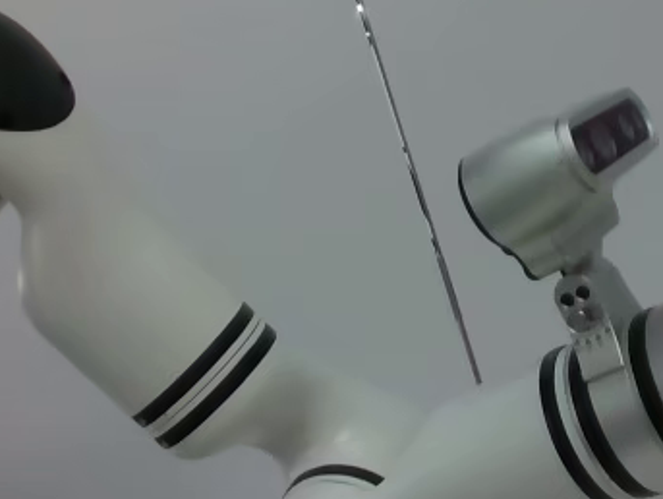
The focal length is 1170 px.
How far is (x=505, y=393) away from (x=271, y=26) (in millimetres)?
427

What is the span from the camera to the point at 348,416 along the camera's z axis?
1.583ft

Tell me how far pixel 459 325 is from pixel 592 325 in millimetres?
381

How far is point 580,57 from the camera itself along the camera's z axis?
81.5 cm

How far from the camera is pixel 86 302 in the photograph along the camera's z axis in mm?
454

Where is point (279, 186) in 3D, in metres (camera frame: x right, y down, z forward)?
(-0.036, -0.044, 0.815)

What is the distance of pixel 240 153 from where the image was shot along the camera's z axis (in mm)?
815

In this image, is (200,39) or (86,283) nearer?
(86,283)

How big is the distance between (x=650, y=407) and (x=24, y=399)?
52.2 cm

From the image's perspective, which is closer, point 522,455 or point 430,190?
point 522,455

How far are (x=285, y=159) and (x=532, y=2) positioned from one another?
206 millimetres

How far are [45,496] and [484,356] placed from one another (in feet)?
1.02

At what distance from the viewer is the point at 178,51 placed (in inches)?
32.06

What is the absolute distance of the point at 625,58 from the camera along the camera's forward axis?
81.6cm

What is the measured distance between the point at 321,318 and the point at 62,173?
38.2 centimetres

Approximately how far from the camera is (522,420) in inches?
17.44

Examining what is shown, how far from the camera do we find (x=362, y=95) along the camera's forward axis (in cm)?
81.5

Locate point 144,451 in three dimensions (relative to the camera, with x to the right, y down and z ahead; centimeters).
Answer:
(-12.5, 13.6, 81.1)

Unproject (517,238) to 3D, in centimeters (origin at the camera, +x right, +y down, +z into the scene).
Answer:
(6.9, -0.4, 42.9)

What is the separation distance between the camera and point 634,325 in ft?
1.41

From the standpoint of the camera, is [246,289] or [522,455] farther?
[246,289]
